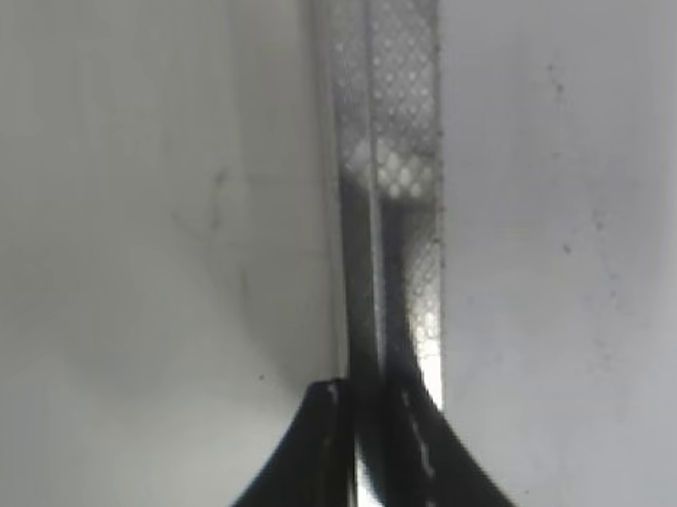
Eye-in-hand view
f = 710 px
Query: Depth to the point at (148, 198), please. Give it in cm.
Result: 11.3
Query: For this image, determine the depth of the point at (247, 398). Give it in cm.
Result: 12.5
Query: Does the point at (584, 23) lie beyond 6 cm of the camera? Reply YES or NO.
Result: YES.
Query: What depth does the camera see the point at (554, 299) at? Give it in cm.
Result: 12.3
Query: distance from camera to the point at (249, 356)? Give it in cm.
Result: 12.3
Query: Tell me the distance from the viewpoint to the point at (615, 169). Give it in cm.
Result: 11.8
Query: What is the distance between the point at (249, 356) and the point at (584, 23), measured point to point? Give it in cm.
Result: 7.6
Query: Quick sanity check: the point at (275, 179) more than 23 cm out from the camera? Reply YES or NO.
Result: NO.
